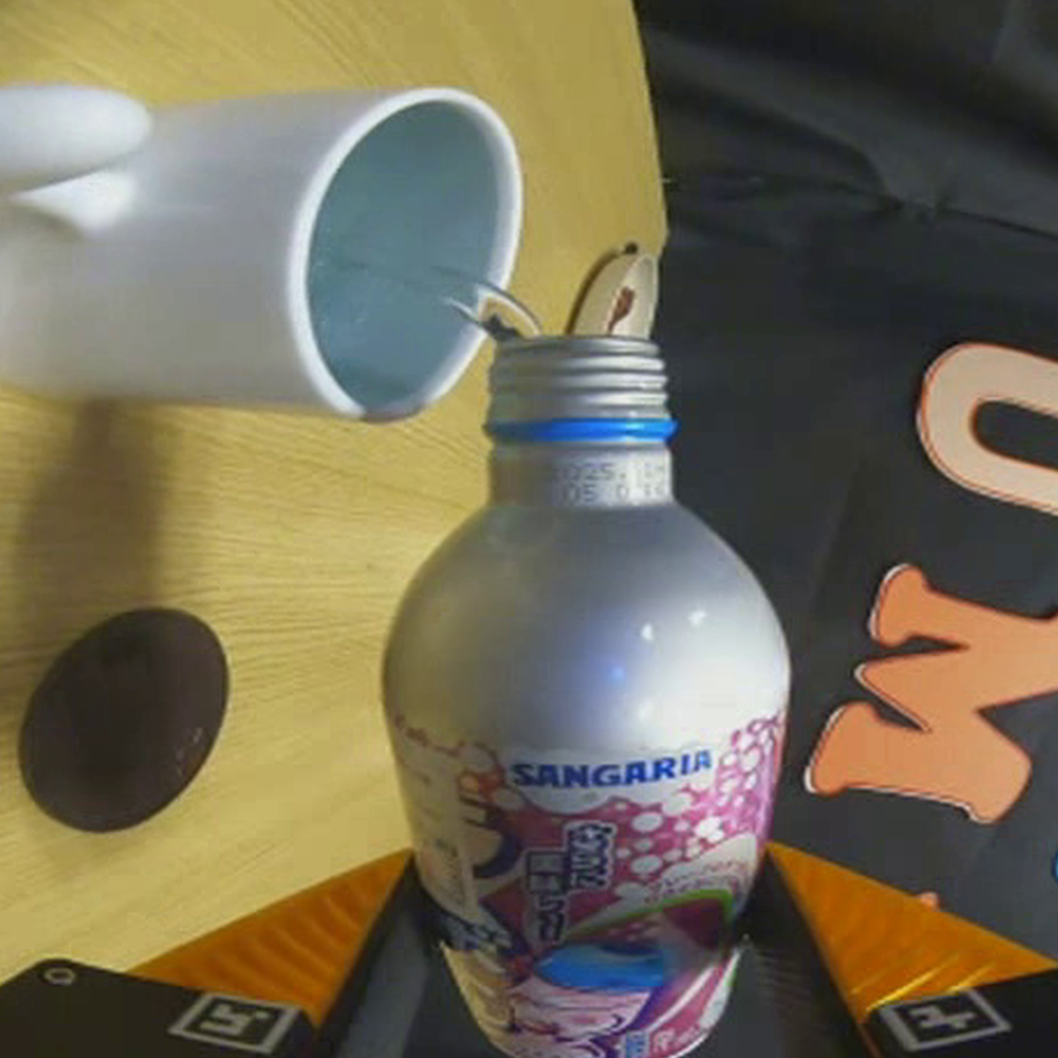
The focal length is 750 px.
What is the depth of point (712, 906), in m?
0.116
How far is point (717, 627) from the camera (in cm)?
10.5
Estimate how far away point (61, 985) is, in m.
0.065
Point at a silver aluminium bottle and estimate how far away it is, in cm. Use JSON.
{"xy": [587, 701], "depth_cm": 9.8}
